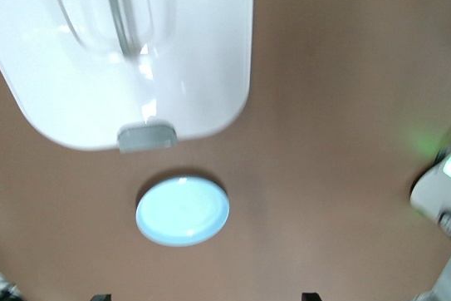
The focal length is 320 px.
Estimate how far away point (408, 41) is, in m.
0.520
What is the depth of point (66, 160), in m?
0.543
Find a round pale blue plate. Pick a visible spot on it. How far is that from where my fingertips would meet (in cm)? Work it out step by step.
Where the fingertips would meet: at (206, 298), depth: about 16.4 cm
Round pale blue plate: at (184, 209), depth: about 66.2 cm
Forward = object depth - fingertip depth = 66.2 - 16.4 = 49.8 cm
Right of the fingertips: about -7.7 cm
Down from the fingertips: about -0.2 cm
Straight-line distance = sqrt(forward^2 + right^2 + down^2) = sqrt(49.8^2 + (-7.7)^2 + (-0.2)^2) = 50.4 cm
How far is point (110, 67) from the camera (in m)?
0.309
